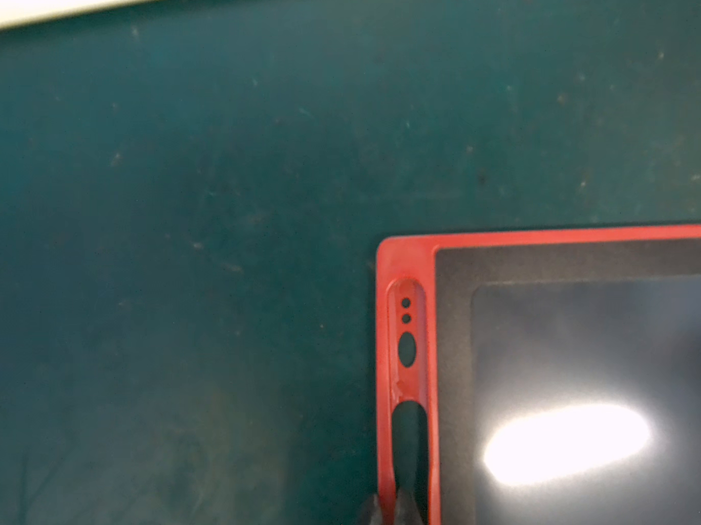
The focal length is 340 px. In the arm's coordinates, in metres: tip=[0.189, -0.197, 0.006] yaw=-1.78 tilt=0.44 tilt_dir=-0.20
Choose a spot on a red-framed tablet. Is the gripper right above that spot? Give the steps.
Red-framed tablet: pixel (431, 269)
Where the gripper would land: (387, 496)
Error right in the image ≈ 0.011 m
Error up in the image ≈ 0.058 m
Image right, in the arm's axes = (cos(yaw), sin(yaw)) = (cos(-1.78), sin(-1.78)) = (-0.208, -0.978)
Image up, in the arm's axes = (-sin(yaw), cos(yaw)) = (0.978, -0.208)
Move = error right × image right + error up × image up = 0.011 × (-0.208, -0.978) + 0.058 × (0.978, -0.208) = (0.054, -0.023) m
Target = tip + move = (0.189, -0.197) + (0.054, -0.023) = (0.243, -0.220) m
Length of the move = √(0.054² + (-0.023)²) = 0.059 m
Lined up (within 0.02 m)? 0.059 ≥ 0.02, so no
